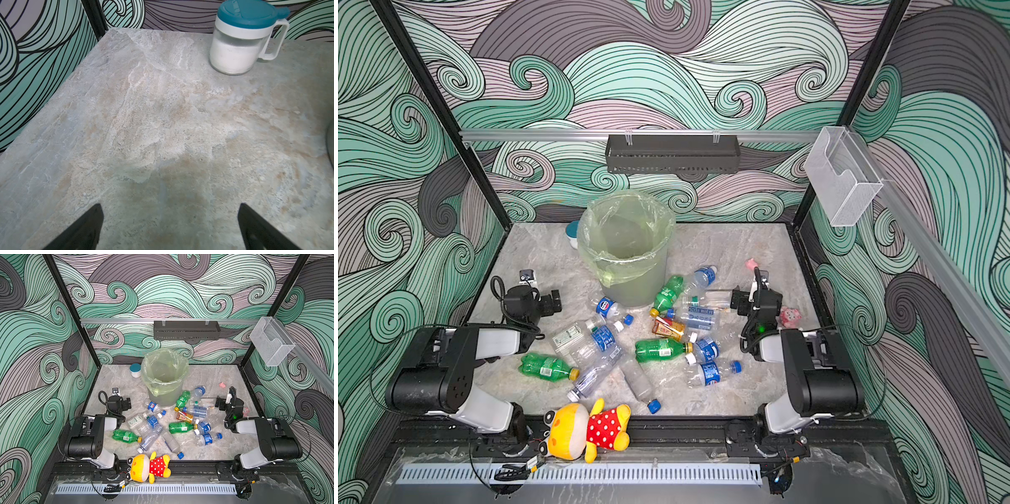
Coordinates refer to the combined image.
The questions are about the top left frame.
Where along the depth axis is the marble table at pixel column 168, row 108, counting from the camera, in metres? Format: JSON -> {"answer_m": 0.218}
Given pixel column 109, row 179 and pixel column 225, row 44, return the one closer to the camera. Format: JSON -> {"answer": "pixel column 109, row 179"}
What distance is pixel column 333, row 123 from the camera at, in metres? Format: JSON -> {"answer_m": 0.179}
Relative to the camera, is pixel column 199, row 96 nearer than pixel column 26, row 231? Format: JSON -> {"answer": false}
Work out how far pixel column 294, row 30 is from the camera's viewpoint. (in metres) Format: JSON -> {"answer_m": 0.328}
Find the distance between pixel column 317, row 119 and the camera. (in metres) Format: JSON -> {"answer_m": 0.194}
